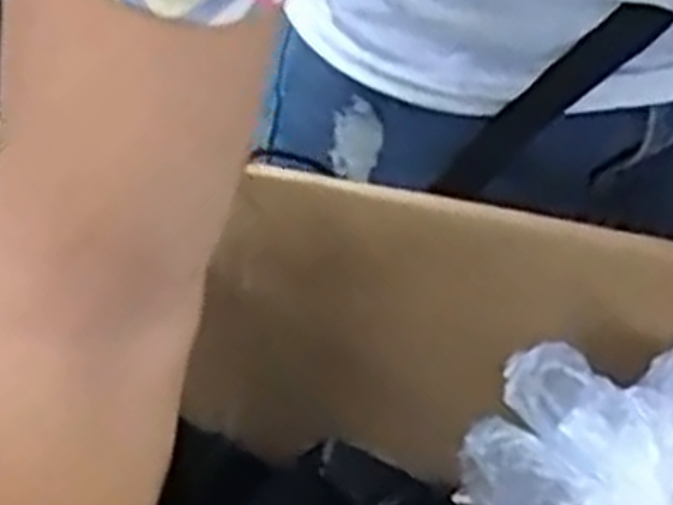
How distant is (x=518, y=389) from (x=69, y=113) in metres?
0.225

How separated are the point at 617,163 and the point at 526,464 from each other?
22.0 centimetres

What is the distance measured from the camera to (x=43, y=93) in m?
0.323

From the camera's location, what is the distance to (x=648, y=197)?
2.193ft

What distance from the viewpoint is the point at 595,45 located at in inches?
21.34

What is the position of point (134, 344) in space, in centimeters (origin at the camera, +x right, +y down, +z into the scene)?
(-6.3, 2.9, 37.7)

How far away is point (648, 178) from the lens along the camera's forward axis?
65.9cm

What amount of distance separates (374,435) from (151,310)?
313 mm

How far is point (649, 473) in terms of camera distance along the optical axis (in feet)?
1.472

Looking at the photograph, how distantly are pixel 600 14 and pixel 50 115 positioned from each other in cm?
28.9

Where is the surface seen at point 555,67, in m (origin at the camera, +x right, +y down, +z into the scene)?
(0.099, -0.084, 0.555)

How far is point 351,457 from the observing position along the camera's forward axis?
66.9 centimetres

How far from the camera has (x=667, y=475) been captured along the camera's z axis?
436mm

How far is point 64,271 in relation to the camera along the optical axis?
0.349 metres

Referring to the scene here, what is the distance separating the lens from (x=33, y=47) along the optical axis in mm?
320

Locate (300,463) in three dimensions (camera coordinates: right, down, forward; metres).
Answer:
(-0.021, 0.117, 0.678)
